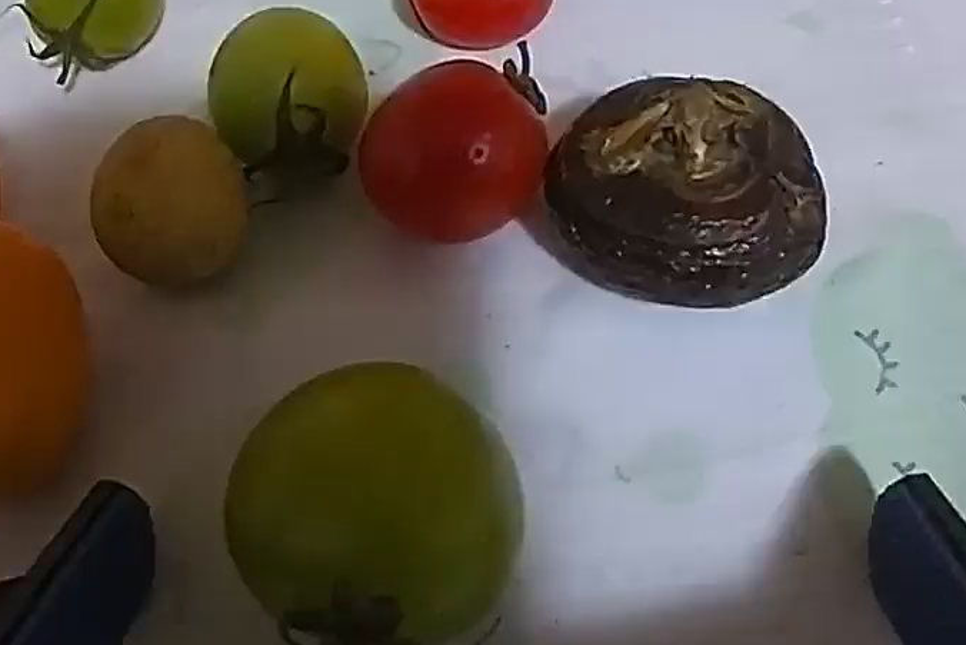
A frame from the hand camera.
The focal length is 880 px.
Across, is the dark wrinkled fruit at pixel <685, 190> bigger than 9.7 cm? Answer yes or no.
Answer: No
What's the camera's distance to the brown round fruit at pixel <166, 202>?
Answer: Its depth is about 12.3 cm.
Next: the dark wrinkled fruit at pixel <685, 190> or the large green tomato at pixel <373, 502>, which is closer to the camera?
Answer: The large green tomato is closer.
